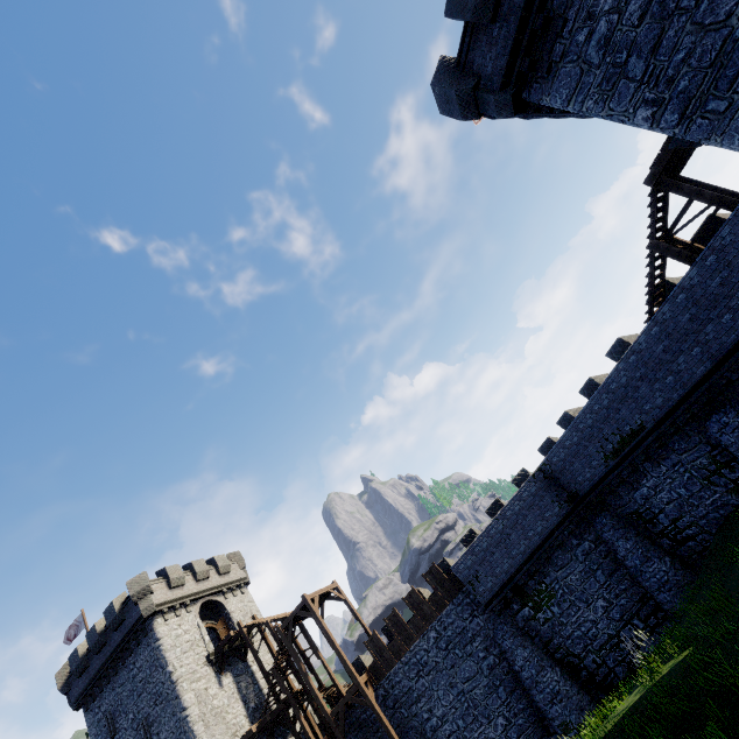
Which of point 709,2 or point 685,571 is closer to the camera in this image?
point 709,2

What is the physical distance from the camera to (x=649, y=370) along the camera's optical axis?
15.5m

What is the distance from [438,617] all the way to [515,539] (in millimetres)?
6892

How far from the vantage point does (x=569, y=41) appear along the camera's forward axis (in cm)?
1104

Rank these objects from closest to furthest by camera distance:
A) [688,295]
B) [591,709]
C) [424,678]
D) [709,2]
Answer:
[709,2] < [688,295] < [591,709] < [424,678]

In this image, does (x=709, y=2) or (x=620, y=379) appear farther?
(x=620, y=379)

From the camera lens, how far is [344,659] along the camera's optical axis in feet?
77.0

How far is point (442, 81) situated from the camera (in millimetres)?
13494

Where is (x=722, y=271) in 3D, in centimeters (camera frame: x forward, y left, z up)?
(1269, -1202, 336)

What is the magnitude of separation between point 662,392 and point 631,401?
4.27 feet

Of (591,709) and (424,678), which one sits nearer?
(591,709)

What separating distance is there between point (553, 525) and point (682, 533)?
5650 millimetres

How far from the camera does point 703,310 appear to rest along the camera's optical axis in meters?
13.5

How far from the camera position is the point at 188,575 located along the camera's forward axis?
3269 centimetres

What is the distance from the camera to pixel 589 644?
19324 millimetres

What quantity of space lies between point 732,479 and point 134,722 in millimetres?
39248

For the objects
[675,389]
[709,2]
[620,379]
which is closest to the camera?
[709,2]

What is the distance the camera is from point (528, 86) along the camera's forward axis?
12278 millimetres

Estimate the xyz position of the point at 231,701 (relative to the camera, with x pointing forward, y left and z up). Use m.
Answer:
(27.12, 10.00, -24.02)

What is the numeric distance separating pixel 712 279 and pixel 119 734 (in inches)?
1739

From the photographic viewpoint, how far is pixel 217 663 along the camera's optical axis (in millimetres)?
28645

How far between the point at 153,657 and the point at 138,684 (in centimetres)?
223

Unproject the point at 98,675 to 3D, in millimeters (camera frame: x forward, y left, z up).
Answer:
(28668, 20750, -23435)
